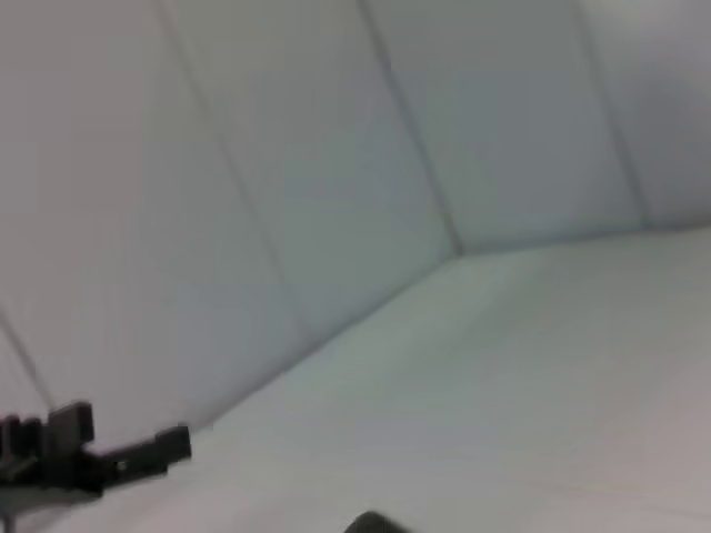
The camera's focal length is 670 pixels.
The camera is separated from the pale wall @ column 278, row 166 by 1.056 meters.
As the crow flies, the pale wall @ column 278, row 166 to the spot at pixel column 450, row 178 is 0.342 meters.
Looking through the camera, the spot at pixel column 214, row 191 is about 0.983 meters away.
